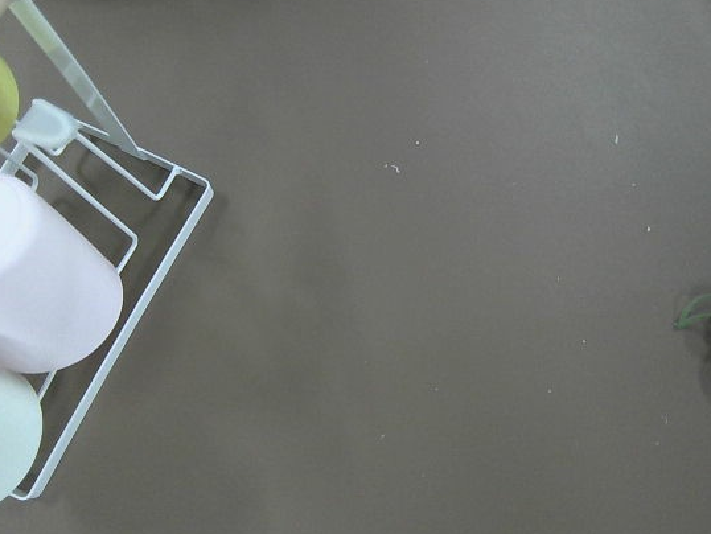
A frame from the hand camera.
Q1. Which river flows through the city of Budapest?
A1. The Danube flows through Budapest.

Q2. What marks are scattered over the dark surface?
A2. Small pale specks

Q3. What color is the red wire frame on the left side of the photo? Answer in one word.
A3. White

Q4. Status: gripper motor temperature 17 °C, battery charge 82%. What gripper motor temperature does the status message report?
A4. 17 °C

Q5. Estimate the distance from the camera to the spot at [323, 452].
A5. 38.3 cm

Q6. what is distance of the spot at [378, 413] to the camera
A6. 39.1 cm

Q7. What is the depth value of the cup rack seen at [128, 332]?
A7. 40.0 cm

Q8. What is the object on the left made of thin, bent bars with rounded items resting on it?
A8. A wire rack

